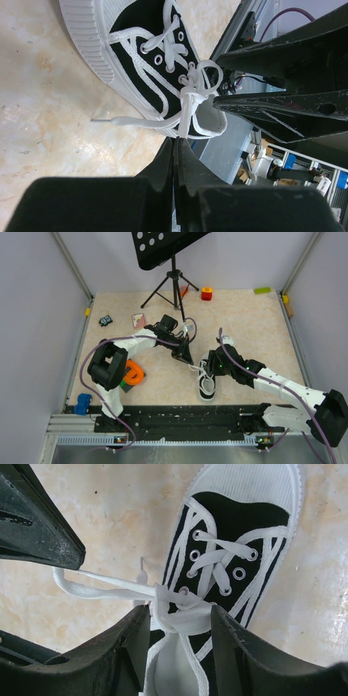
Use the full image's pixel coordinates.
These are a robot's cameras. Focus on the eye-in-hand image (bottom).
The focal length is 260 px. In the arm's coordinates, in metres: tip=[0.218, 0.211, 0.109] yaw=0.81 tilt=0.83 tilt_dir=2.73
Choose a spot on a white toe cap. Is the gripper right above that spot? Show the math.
White toe cap: at (251, 471)
Where the gripper would land: (188, 604)
Offset right in the image ≈ 0.033 m
Offset up in the image ≈ 0.088 m
Image right, in the arm's axes = (cos(yaw), sin(yaw)) = (cos(0.81), sin(0.81)) = (0.689, 0.724)
Image up, in the arm's axes = (-sin(yaw), cos(yaw)) = (-0.724, 0.689)
Move = offset right × image right + offset up × image up = 0.033 × (0.689, 0.724) + 0.088 × (-0.724, 0.689) = (-0.041, 0.085) m
Target = tip + move = (0.218, 0.211) + (-0.041, 0.085) = (0.177, 0.296) m
Length of the move = √((-0.041)² + 0.085²) = 0.094 m
Lined up (within 0.02 m)? 0.094 ≥ 0.02, so no
